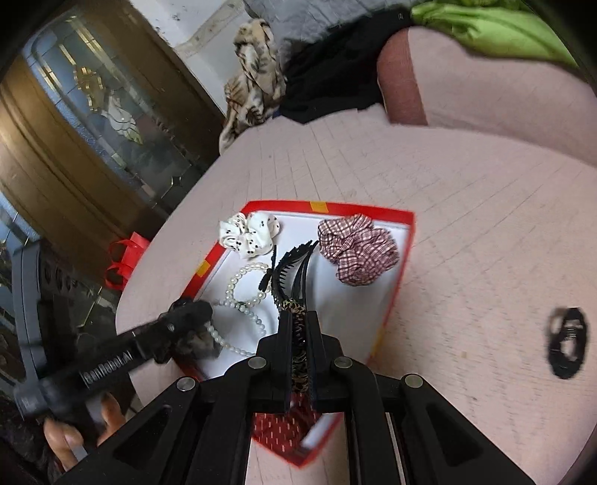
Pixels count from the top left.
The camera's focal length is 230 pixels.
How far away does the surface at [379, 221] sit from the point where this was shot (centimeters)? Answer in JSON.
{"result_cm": 24.7}
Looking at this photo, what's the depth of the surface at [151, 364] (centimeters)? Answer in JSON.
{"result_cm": 29.5}
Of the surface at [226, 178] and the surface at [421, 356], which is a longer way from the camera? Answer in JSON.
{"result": "surface at [226, 178]"}
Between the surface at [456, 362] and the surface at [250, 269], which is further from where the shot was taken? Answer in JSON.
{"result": "surface at [250, 269]"}
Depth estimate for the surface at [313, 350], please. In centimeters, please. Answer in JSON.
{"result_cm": 8.8}
